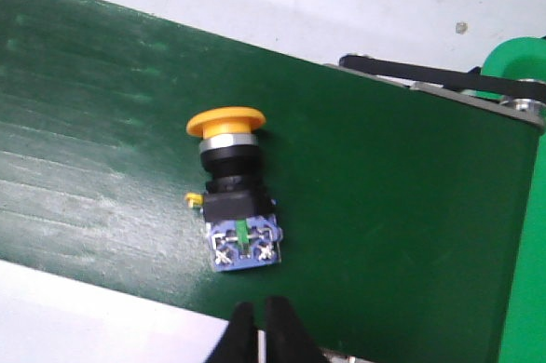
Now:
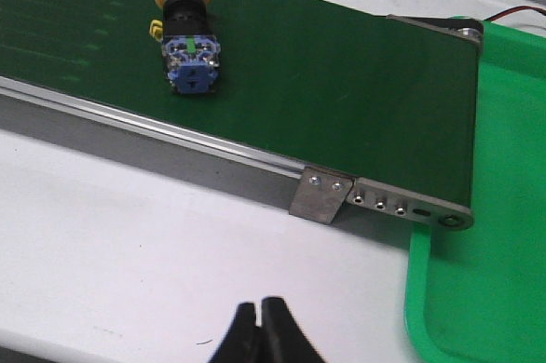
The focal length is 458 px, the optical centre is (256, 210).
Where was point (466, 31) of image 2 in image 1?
[526, 103]
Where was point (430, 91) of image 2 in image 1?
[462, 214]
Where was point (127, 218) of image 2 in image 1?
[77, 349]
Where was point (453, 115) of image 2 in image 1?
[489, 254]
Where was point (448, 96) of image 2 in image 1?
[486, 221]
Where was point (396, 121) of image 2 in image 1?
[409, 267]
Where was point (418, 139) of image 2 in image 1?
[437, 294]
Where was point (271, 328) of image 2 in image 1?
on the gripper
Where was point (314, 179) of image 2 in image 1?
hidden
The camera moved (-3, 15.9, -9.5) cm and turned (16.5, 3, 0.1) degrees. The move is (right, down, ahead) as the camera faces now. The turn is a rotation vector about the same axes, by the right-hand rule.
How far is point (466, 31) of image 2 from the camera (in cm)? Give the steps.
Same point in image 1: (526, 103)
Lens distortion: small
Without the rotation = (526, 103) rotated by (-16.5, -3, -0.1) degrees = (488, 238)
Parallax in y = 238 - 31 = 207 px
Pixels from centre = 238 - 210 = 28 px
Depth = (focal length * move down - pixels from centre * move ahead) / parallax = (458 * 15.9 - 28 * (-9.5)) / 207 = (7282.2 - (-266)) / 207 = 7548.2 / 207 = 36.5 cm
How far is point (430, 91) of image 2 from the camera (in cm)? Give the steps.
Same point in image 1: (462, 214)
Lens distortion: small
Without the rotation = (462, 214) rotated by (-16.5, -3, -0.1) degrees = (442, 348)
Parallax in y = 348 - 91 = 257 px
Pixels from centre = 348 - 210 = 138 px
Depth = (focal length * move down - pixels from centre * move ahead) / parallax = (458 * 15.9 - 138 * (-9.5)) / 257 = (7282.2 - (-1311)) / 257 = 8593.2 / 257 = 33.4 cm
